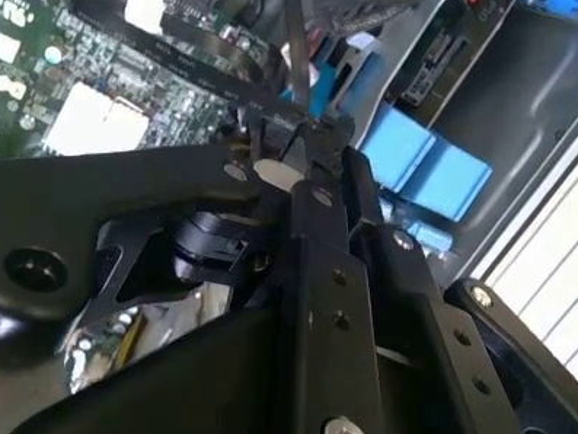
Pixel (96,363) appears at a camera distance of 15.4 inches.
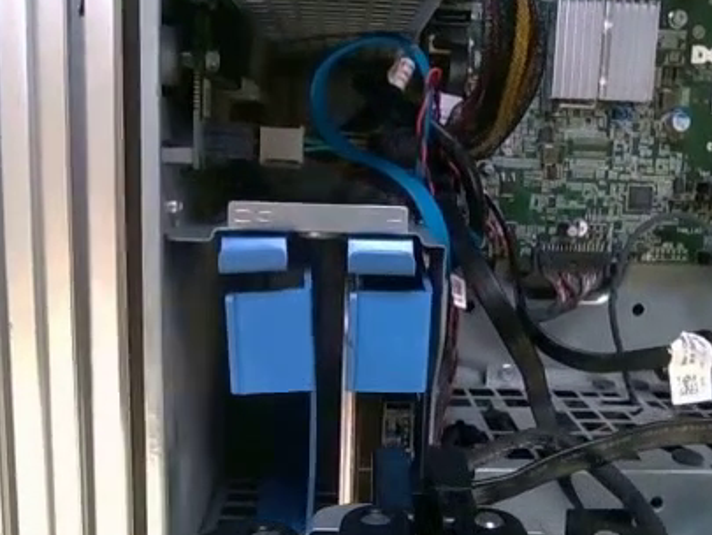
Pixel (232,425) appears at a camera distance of 10.8 inches.
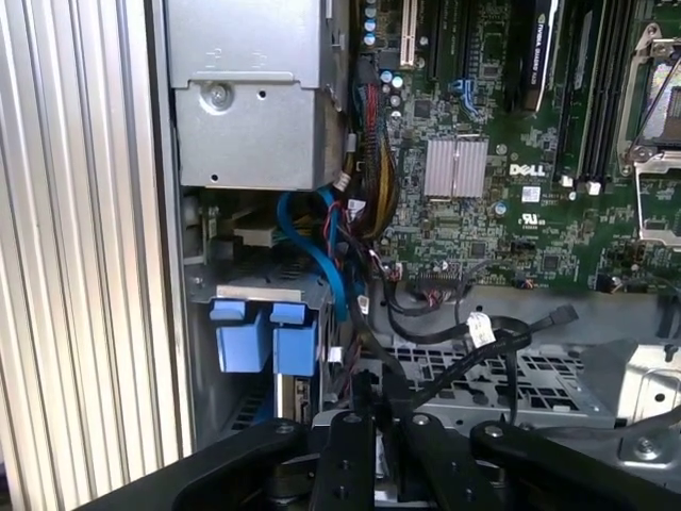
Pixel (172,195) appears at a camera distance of 7.5 inches.
